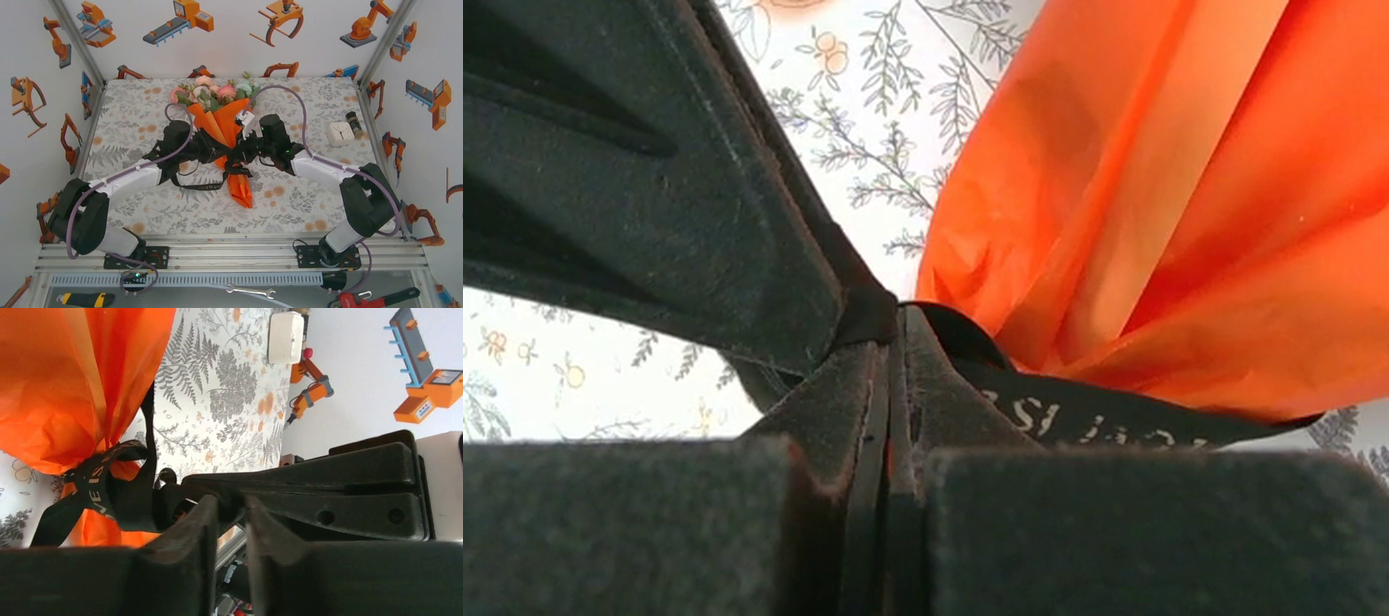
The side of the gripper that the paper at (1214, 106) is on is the right.
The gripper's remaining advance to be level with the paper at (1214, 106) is 7.4 cm.
